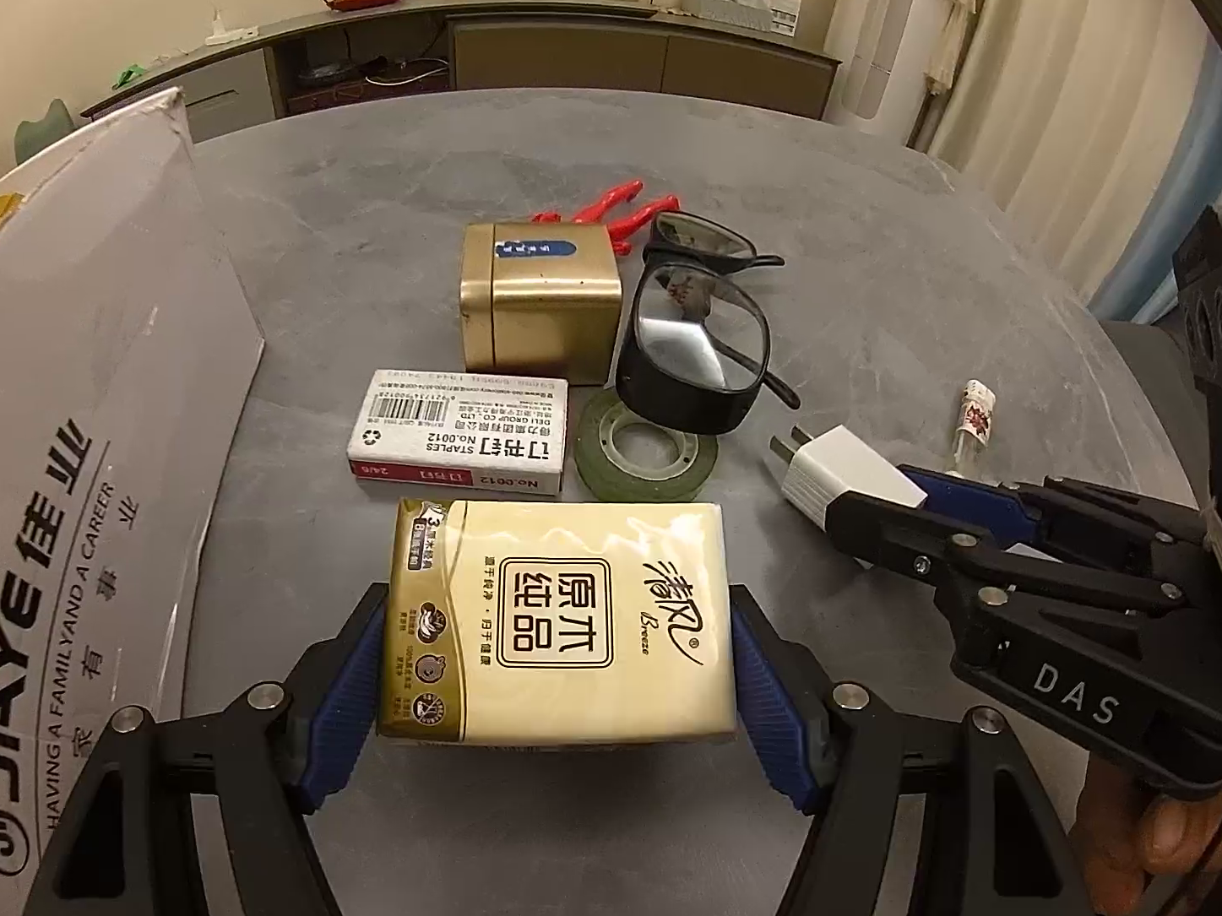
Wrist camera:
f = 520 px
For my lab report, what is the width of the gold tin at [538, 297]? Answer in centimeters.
About 5.0 centimeters

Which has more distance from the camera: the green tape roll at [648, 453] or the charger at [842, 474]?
The green tape roll

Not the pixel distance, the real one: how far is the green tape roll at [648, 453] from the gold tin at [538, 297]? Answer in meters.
About 0.061 meters

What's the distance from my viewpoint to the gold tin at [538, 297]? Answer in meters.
About 0.152 meters

